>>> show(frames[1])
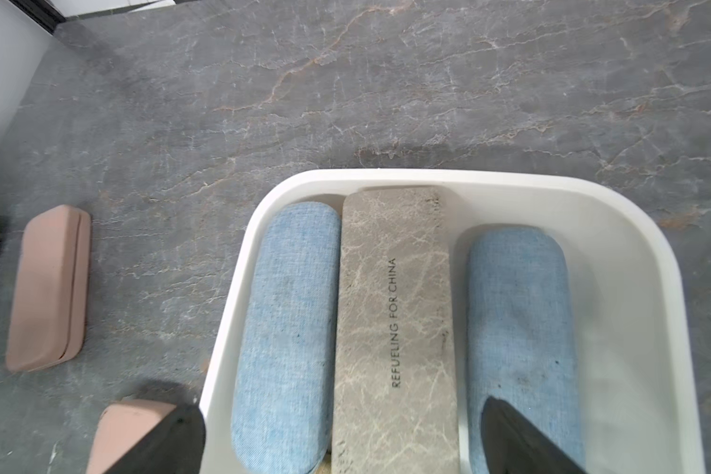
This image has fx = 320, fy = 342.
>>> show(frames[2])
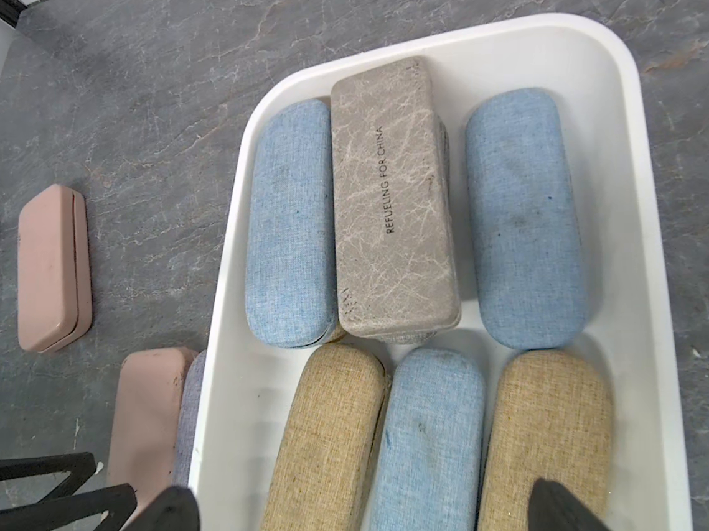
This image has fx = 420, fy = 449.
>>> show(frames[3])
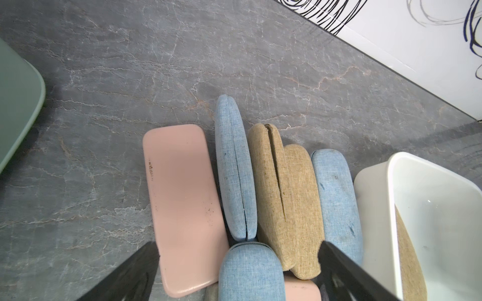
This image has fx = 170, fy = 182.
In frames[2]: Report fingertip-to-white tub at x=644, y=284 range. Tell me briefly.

Something like 6.5 inches.

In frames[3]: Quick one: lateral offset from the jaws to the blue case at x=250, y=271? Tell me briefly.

Looks like 0.4 inches right.

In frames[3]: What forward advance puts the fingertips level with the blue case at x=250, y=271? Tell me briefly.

Around 1.0 inches forward.

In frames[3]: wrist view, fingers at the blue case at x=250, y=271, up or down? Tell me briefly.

Should be down.

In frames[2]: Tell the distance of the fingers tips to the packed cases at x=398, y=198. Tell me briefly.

approx 6.8 inches

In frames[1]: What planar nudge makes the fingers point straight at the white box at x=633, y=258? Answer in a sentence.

I'd say 5.9 inches right and 0.2 inches up.

